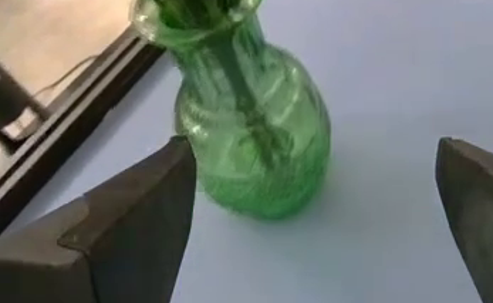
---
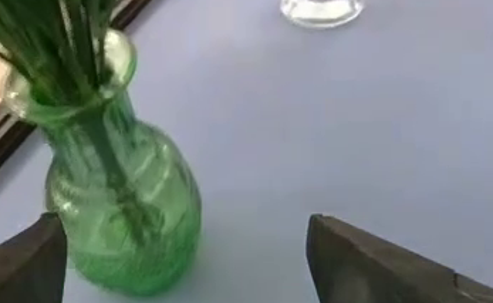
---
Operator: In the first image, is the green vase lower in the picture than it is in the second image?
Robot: No.
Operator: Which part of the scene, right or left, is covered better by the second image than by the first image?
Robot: Right.
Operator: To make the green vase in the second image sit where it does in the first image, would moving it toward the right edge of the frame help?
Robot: Yes.
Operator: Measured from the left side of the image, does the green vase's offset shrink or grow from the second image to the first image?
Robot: Grow.
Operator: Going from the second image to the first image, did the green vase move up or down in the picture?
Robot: Up.
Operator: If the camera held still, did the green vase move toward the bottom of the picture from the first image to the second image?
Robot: Yes.
